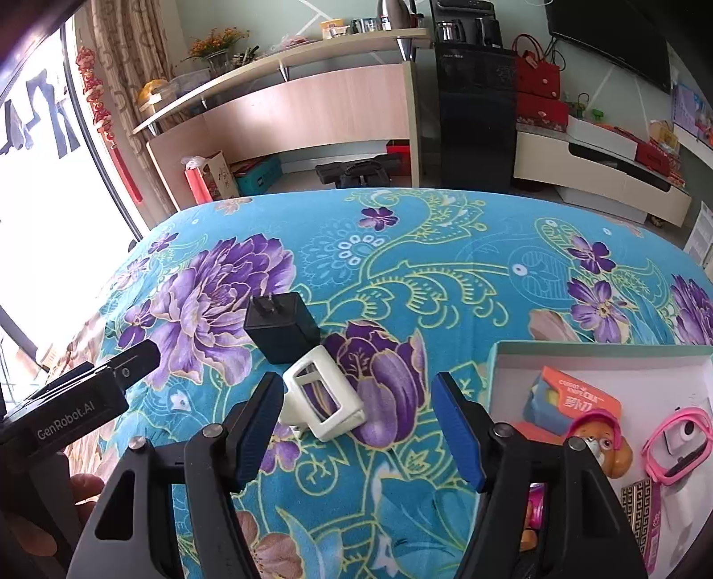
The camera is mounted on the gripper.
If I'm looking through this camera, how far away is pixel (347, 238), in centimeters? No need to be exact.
28 cm
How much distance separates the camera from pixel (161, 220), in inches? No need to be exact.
48 in
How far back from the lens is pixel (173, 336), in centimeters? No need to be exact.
23 cm
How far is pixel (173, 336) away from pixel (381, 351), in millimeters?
209 mm
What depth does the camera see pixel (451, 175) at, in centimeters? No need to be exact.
106 cm
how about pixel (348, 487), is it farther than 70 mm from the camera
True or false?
true
